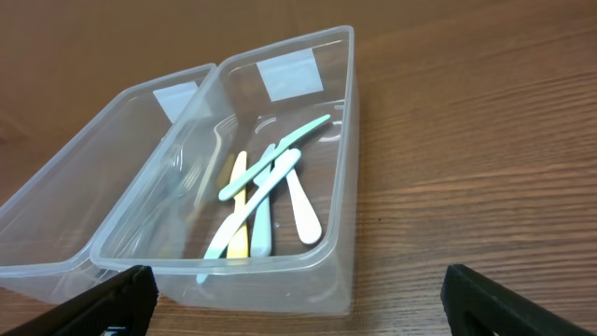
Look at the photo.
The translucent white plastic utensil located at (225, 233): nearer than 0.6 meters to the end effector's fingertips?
yes
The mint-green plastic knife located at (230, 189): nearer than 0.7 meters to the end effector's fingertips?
yes
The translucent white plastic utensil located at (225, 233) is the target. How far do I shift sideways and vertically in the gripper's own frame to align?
0.073 meters left / 0.118 meters down
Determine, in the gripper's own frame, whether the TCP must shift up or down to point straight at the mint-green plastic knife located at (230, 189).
down
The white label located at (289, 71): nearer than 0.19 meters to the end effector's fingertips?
no
